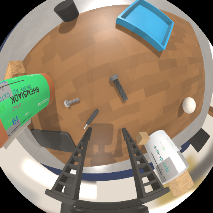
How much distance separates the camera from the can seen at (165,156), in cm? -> 8.6 centimetres
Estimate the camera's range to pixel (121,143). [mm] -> 160 millimetres
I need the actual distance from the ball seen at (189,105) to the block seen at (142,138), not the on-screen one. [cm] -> 13.4 centimetres
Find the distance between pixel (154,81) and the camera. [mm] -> 106 millimetres
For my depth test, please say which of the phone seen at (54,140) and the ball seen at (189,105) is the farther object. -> The phone
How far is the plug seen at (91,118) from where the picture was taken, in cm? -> 12.2 centimetres
